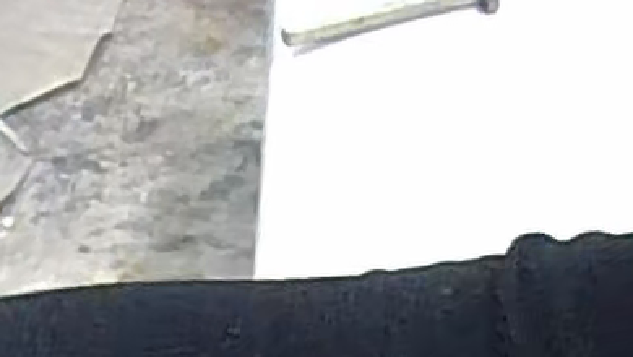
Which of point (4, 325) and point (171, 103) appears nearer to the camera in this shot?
point (4, 325)

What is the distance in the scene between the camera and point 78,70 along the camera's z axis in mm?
2135

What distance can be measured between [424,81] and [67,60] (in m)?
1.044

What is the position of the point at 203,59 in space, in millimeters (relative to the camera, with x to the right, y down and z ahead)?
(-221, -234, 2193)

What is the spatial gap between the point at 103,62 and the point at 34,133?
19.7 cm

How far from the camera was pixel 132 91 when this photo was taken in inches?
86.81

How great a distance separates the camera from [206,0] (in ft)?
8.046

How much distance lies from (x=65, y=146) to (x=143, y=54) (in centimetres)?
26.2

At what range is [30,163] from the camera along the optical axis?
2.139m

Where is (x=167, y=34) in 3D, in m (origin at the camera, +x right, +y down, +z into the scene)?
(-0.296, -0.287, 2.230)

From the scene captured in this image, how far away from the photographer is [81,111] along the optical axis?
215.1cm

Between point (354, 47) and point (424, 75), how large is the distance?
115 mm

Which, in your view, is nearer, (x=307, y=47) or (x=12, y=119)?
(x=307, y=47)

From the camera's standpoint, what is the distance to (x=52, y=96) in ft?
6.980

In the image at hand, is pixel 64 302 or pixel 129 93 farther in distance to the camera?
pixel 129 93

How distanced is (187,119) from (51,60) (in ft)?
0.942

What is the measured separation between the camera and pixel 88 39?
2117 millimetres

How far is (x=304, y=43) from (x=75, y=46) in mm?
1074

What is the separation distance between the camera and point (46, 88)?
6.879 ft

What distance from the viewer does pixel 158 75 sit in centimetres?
220.3

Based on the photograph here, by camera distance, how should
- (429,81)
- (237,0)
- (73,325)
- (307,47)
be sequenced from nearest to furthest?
(73,325), (307,47), (429,81), (237,0)

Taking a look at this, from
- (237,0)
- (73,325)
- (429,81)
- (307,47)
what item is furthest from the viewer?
(237,0)

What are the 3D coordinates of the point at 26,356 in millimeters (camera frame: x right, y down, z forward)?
(-61, 37, 236)
